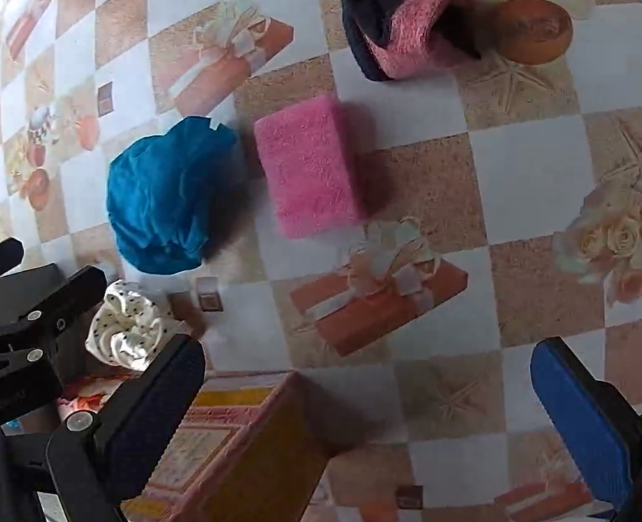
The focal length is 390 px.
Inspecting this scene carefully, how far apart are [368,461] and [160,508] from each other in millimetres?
162

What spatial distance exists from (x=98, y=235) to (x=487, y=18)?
1.046ft

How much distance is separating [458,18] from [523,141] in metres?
0.074

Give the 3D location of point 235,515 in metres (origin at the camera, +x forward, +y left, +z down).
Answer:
(0.156, 0.043, 0.121)

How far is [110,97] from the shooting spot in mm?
259

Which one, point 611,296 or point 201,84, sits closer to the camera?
point 611,296

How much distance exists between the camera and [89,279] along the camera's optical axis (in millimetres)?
164

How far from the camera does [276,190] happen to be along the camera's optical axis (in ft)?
0.679

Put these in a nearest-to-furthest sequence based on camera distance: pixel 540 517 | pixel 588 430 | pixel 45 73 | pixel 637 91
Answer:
pixel 588 430 < pixel 637 91 < pixel 540 517 < pixel 45 73

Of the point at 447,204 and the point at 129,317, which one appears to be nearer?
the point at 447,204

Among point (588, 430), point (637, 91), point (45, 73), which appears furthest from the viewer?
point (45, 73)

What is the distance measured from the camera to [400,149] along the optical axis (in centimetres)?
20.1

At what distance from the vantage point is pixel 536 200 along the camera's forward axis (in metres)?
0.183

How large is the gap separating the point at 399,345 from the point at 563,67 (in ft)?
0.605

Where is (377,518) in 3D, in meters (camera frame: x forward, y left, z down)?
(0.260, -0.038, 0.203)

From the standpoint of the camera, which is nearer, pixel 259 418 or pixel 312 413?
pixel 259 418

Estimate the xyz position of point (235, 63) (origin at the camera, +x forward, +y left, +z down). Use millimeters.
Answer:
(221, 56, -121)

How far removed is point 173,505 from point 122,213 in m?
0.161

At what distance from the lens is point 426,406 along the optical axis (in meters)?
0.230

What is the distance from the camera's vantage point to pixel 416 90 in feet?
0.627

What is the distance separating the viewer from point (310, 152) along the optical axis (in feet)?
0.637

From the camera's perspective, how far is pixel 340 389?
9.70 inches

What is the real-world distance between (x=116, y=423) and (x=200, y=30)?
0.243 meters
